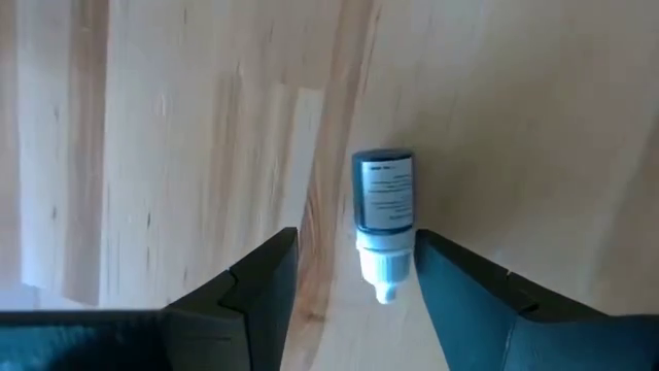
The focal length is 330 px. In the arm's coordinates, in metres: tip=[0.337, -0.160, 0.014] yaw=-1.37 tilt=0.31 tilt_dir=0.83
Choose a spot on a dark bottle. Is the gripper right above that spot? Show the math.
Dark bottle: pixel (383, 201)
Where the gripper would land: (362, 246)
Offset right in the picture ≈ 0.006 m
Offset up in the picture ≈ 0.015 m
Picture right, in the arm's axes = (cos(yaw), sin(yaw)) = (cos(-1.37), sin(-1.37)) = (0.199, -0.980)
Picture up, in the arm's axes = (-sin(yaw), cos(yaw)) = (0.980, 0.199)
Move = offset right × picture right + offset up × picture up = 0.006 × (0.199, -0.980) + 0.015 × (0.980, 0.199) = (0.016, -0.003) m
New position = tip + move = (0.337, -0.160) + (0.016, -0.003) = (0.353, -0.163) m
Distance to move = √(0.016² + (-0.003)²) = 0.016 m
Lined up (within 0.02 m)? 0.016 < 0.02, so yes
